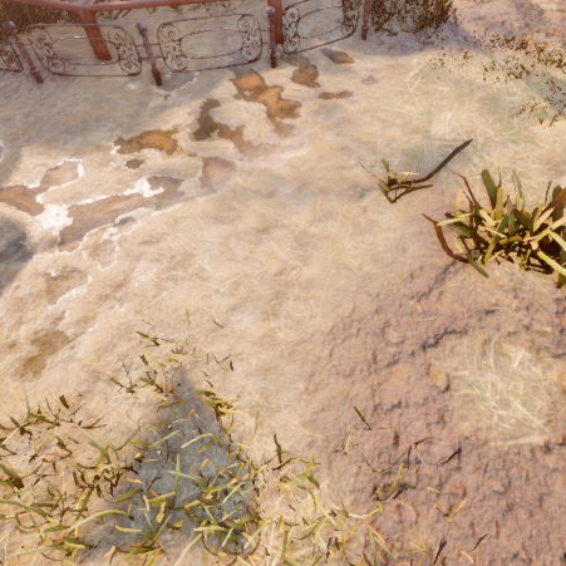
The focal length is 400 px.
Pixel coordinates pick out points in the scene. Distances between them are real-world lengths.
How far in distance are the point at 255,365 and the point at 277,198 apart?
2218 millimetres

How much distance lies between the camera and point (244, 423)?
357 cm

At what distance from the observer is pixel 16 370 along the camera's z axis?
4.01 meters

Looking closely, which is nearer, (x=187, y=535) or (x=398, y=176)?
(x=187, y=535)

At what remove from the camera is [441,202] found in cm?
475

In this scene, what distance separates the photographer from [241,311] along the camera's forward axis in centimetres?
420

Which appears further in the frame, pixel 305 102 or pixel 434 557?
pixel 305 102

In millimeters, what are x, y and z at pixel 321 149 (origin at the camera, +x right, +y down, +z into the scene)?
(562, -1897, 5531)

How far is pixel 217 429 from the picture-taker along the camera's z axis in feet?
11.7

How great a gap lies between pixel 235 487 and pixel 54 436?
1539mm

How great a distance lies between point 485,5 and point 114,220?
8.25 metres

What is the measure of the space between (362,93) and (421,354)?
457cm

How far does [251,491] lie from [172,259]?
8.10 ft

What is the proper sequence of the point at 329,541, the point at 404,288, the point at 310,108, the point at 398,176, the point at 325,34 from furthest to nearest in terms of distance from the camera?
the point at 325,34 → the point at 310,108 → the point at 398,176 → the point at 404,288 → the point at 329,541

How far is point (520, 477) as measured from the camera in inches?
124

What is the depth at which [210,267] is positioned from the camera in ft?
14.8

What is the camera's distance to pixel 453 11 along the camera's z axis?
6.91m

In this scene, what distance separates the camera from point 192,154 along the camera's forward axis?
5.68 metres

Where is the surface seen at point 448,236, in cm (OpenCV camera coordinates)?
(192, -54, 446)

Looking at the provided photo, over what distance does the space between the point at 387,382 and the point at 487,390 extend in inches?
34.7

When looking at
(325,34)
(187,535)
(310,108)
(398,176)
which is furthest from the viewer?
(325,34)

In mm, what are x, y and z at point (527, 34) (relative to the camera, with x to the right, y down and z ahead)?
(4600, -4672, 6875)

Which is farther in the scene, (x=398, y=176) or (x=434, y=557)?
(x=398, y=176)
